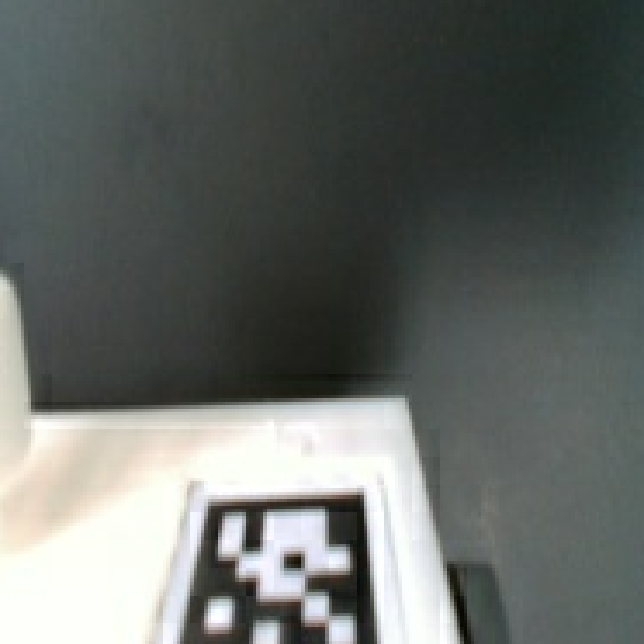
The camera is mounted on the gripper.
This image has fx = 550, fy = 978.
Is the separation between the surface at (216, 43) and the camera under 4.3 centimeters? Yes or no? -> No.
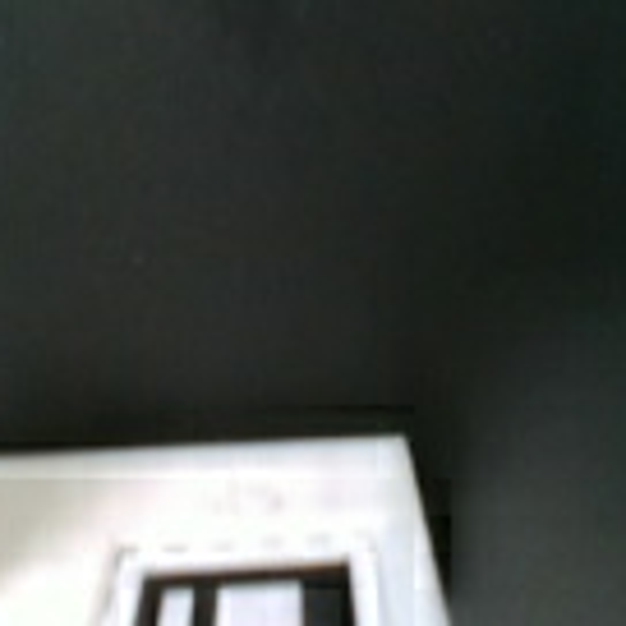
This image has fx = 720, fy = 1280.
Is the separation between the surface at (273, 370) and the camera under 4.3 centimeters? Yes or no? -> No.
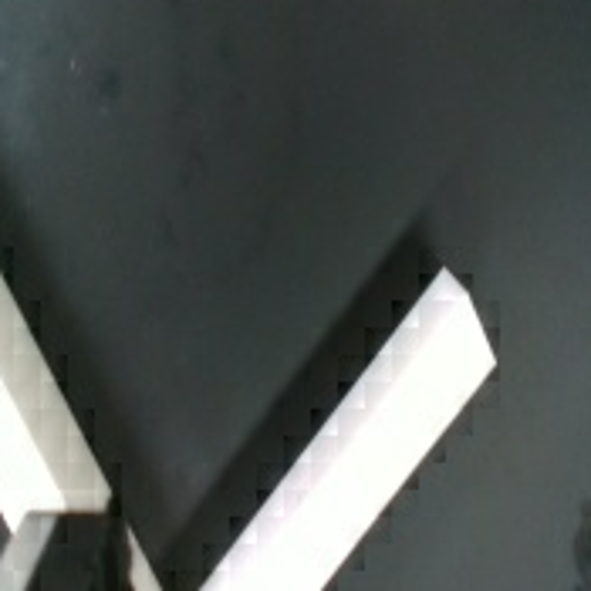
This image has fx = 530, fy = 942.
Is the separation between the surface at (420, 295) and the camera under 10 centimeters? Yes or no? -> No.
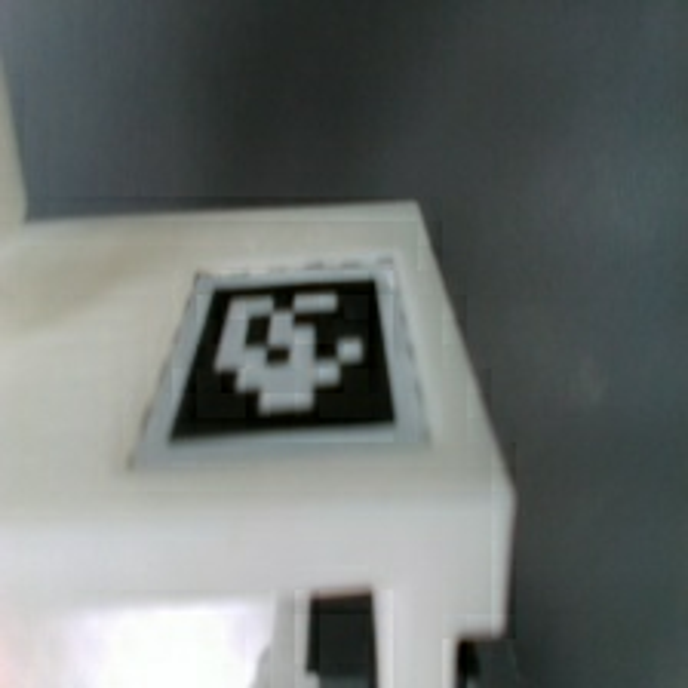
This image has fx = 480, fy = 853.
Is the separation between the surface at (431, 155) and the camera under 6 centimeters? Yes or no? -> No.
